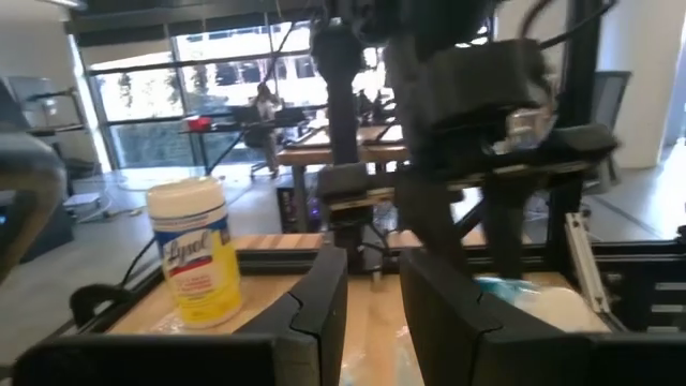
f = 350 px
Which is closer to the camera if you compare the point at (309,253) and the point at (115,138)?

The point at (309,253)

From this vantage point, how far off is the point at (292,302)?

0.2ft

Range to the point at (64,35)?

15.2ft

How far from the camera would you say the point at (157,151) is?

16.5ft

